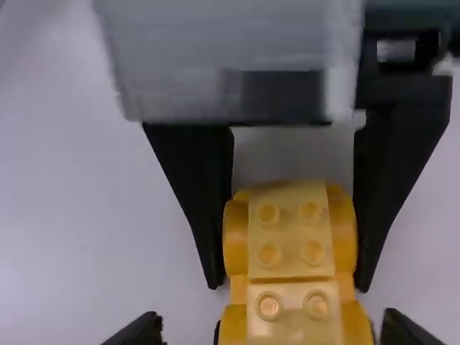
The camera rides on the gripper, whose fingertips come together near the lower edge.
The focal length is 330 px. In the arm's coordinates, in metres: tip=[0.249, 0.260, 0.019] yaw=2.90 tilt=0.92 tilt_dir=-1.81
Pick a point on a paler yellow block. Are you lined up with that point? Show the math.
Paler yellow block: at (296, 342)
Going straight down, the gripper lands at: (272, 335)
Error right in the image: about 0.008 m
Error up in the image: about -0.002 m
Image right, in the arm's axes = (cos(yaw), sin(yaw)) = (cos(2.90), sin(2.90)) = (-0.971, 0.239)
Image up, in the arm's axes = (-sin(yaw), cos(yaw)) = (-0.239, -0.971)
Move = error right * image right + error up * image up = 0.008 * (-0.971, 0.239) + (-0.002) * (-0.239, -0.971) = (-0.007, 0.004) m
Goal = tip + move = (0.249, 0.260) + (-0.007, 0.004) = (0.242, 0.264) m
Length of the move = sqrt((-0.007)^2 + 0.004^2) = 0.008 m
Lined up (within 0.02 m)? 0.008 < 0.02, so yes
